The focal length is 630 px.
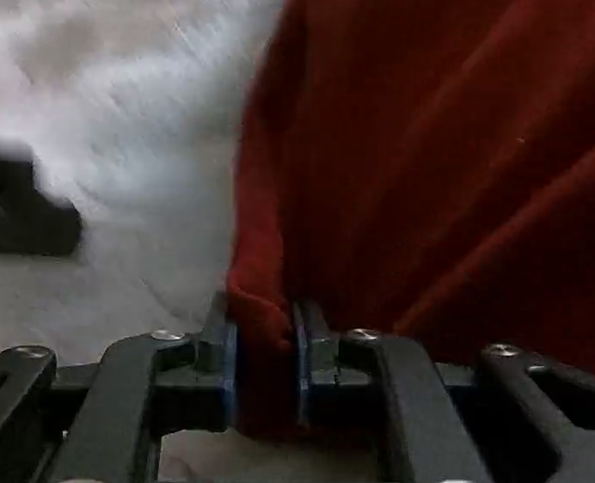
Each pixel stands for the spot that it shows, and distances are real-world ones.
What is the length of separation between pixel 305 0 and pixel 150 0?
0.153 meters

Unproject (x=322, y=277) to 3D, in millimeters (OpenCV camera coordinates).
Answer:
(6, 8, 152)

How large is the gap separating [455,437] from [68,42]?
1.013 ft

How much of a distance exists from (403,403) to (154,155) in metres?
0.174

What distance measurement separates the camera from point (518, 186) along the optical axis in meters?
0.125

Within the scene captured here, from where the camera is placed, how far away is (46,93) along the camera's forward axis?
0.291 metres

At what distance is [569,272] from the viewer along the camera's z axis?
0.378 feet

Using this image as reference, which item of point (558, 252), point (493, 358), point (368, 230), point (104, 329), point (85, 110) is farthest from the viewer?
point (85, 110)

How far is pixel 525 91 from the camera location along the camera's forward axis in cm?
13.1

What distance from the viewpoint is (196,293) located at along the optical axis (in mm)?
191

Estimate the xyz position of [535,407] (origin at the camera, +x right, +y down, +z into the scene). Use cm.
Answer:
(3.0, 2.2, 7.6)

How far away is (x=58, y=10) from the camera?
1.120ft

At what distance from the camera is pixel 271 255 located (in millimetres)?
153

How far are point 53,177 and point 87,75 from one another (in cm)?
7.4

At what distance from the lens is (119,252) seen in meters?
0.207

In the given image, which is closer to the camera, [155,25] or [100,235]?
[100,235]

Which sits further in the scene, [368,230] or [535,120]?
[368,230]

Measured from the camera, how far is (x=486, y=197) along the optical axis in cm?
12.8

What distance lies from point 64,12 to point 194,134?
16.8 cm

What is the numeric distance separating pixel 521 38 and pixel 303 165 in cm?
6.3

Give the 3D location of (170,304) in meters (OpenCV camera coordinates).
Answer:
(-0.038, 0.020, 0.191)

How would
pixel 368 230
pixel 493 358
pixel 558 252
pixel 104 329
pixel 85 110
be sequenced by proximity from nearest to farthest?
pixel 493 358 < pixel 558 252 < pixel 368 230 < pixel 104 329 < pixel 85 110

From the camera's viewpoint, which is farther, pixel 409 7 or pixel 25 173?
pixel 409 7
